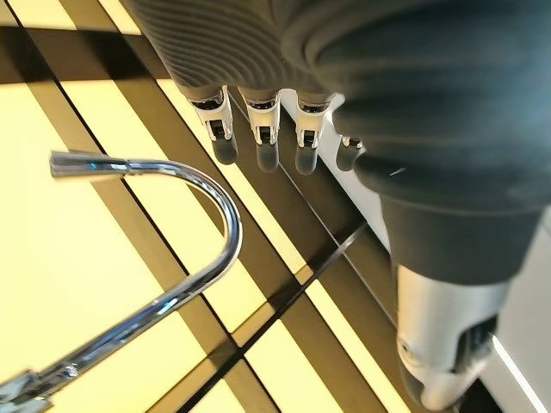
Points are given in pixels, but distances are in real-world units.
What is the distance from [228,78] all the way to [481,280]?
9.5 centimetres

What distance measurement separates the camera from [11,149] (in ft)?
1.608

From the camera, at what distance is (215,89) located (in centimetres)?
11.0

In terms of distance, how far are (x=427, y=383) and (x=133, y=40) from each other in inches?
33.25

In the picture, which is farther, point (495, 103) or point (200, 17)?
point (200, 17)

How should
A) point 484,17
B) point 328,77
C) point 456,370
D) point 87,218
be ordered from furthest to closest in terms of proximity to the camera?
1. point 87,218
2. point 456,370
3. point 328,77
4. point 484,17

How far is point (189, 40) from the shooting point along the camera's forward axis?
76mm

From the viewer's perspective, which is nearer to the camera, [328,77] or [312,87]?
[328,77]

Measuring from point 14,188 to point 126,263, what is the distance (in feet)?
0.739

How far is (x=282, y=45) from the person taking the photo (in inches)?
2.57

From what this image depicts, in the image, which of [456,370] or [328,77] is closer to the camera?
[328,77]

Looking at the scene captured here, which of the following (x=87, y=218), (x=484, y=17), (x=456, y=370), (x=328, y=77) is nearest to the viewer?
(x=484, y=17)

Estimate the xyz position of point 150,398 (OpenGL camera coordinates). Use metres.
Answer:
(-0.232, -0.313, -0.479)

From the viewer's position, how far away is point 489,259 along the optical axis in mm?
62

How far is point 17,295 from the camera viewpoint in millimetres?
421

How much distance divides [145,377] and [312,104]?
0.550 m

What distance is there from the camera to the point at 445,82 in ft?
0.157

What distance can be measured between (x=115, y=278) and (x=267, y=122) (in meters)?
0.492

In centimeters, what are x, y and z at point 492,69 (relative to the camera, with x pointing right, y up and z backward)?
(3.5, 2.5, -4.5)

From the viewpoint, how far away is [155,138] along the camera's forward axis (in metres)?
0.684

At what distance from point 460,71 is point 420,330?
0.069m

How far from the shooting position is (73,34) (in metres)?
0.554

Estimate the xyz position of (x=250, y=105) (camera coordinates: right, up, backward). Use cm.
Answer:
(-1.8, 6.7, -15.5)
